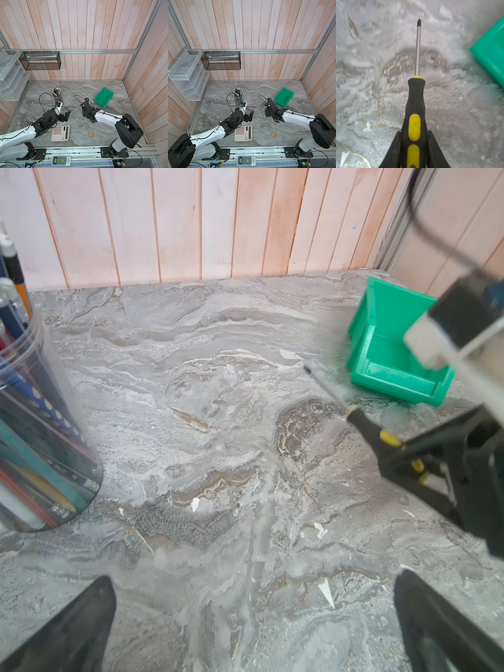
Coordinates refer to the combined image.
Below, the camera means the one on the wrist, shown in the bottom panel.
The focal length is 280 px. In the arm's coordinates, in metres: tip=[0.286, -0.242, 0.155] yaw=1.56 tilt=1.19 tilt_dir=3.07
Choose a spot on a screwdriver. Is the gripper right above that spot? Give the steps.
Screwdriver: at (361, 421)
Where the gripper would land: (221, 645)
Error right in the image ≈ 0.115 m
Error up in the image ≈ 0.151 m
Image right, in the arm's axes = (cos(yaw), sin(yaw)) = (cos(1.56), sin(1.56)) = (0.011, 1.000)
Image up, in the arm's axes = (-sin(yaw), cos(yaw)) = (-1.000, 0.011)
Move = error right · image right + error up · image up = 0.115 · (0.011, 1.000) + 0.151 · (-1.000, 0.011) = (-0.150, 0.117) m
Target = tip + move = (0.286, -0.242) + (-0.150, 0.117) = (0.136, -0.125) m
Length of the move = √((-0.150)² + 0.117²) = 0.190 m
Lined up (within 0.02 m)? 0.190 ≥ 0.02, so no
